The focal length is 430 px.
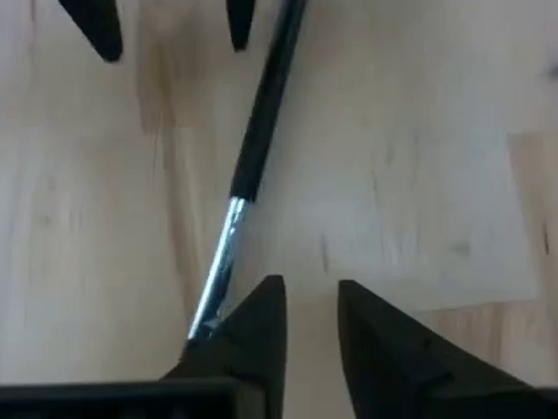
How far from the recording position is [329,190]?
0.424 ft

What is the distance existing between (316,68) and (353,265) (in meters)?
0.06

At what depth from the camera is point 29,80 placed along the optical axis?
5.44 inches

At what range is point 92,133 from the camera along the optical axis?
0.13 m

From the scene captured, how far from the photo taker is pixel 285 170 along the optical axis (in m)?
0.13

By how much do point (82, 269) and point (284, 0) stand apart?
105mm

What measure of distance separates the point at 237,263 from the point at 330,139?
0.05 metres

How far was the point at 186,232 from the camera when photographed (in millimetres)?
128

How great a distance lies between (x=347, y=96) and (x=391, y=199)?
0.115ft

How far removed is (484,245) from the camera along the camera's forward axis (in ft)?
0.41

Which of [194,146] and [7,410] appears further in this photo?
[194,146]

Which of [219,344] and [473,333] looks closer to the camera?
[219,344]

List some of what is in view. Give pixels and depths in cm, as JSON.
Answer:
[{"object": "thin dark brush", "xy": [261, 125], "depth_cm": 13.0}]

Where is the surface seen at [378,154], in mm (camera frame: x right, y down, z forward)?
(30, -17, 131)

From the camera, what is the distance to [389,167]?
13.0 cm

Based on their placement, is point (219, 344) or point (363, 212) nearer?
point (219, 344)

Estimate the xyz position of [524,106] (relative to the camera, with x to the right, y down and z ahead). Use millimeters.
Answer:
(76, -32, 133)

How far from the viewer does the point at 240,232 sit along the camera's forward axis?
0.13 m
